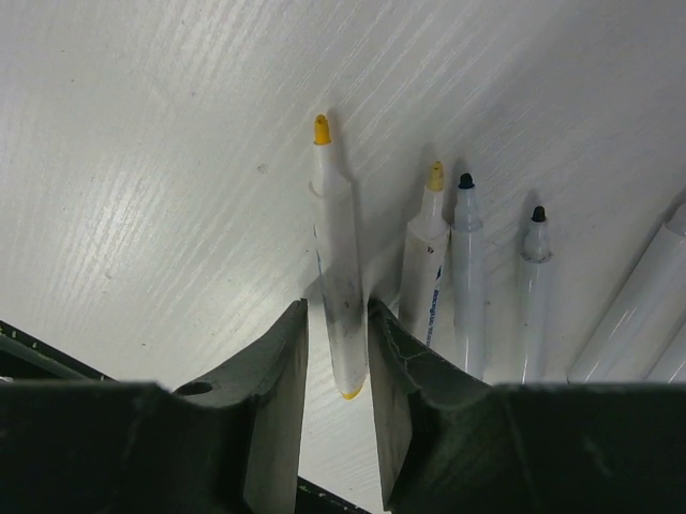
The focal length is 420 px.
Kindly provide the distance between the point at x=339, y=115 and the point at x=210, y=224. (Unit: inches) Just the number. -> 2.3
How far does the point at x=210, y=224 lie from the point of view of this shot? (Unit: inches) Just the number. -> 5.5
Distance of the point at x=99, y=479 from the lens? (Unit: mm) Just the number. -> 31
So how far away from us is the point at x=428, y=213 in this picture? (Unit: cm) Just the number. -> 11.7
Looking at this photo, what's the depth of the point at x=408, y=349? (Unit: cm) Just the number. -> 9.8
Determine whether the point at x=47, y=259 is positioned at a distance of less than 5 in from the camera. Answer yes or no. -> no
